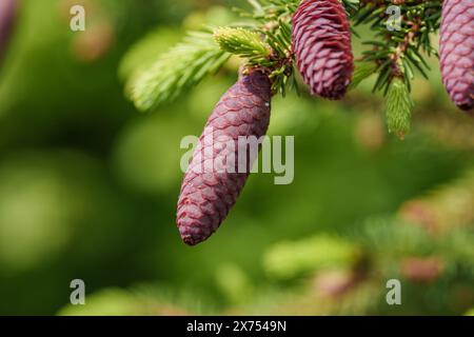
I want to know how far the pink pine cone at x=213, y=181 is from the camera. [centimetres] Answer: 33.7 cm
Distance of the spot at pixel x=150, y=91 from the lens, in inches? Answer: 17.0 in
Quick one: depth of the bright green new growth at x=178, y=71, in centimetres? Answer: 42.5 cm
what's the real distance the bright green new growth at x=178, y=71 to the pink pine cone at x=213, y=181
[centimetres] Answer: 9.9 cm
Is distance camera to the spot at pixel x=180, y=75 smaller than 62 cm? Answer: yes
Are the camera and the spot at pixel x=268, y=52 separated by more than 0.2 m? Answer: yes
